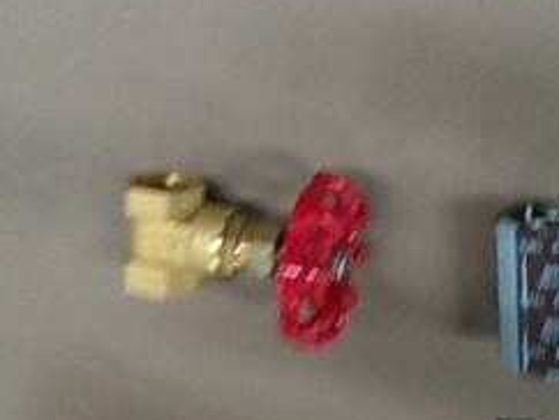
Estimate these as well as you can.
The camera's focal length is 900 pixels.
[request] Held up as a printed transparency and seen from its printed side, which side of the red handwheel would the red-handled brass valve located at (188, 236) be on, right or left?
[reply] Left.
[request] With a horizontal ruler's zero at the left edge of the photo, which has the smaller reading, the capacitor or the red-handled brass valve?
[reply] The red-handled brass valve.
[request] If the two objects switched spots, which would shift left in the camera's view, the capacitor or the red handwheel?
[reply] The capacitor.
